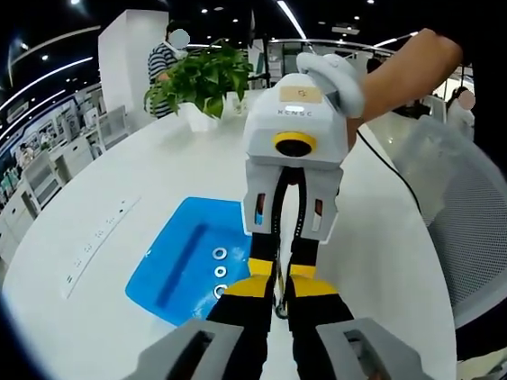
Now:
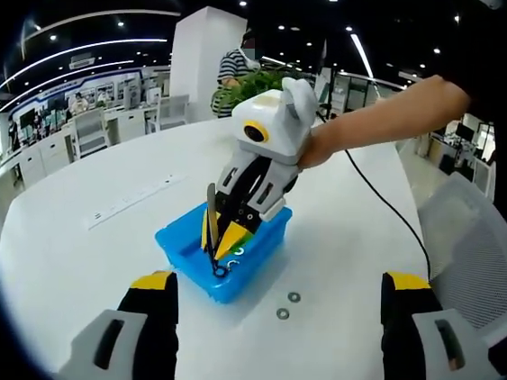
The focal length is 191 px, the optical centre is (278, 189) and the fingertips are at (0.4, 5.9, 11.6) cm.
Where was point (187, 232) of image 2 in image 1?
[156, 275]
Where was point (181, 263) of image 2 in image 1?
[162, 314]
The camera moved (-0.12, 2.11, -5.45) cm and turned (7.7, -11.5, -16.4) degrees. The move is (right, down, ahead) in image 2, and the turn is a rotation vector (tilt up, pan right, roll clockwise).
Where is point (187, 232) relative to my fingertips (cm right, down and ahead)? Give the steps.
Same point in image 1: (156, 275)
Lens distortion: too large to triangulate
Depth ≈ 25.0 cm
Right of the camera ≈ -13.2 cm
Down from the camera ≈ 6.3 cm
From the fingertips = (right, down, depth) − fingertips = (-13.2, 6.3, 25.0) − (0.4, 5.9, 11.6) = (-13.6, 0.4, 13.4) cm
Between the fingers? no
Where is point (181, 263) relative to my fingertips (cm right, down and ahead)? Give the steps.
Same point in image 1: (162, 314)
Lens distortion: too large to triangulate
Depth ≈ 17.6 cm
Right of the camera ≈ -10.5 cm
Down from the camera ≈ 8.0 cm
From the fingertips = (right, down, depth) − fingertips = (-10.5, 8.0, 17.6) − (0.4, 5.9, 11.6) = (-10.9, 2.1, 6.0) cm
Between the fingers? no
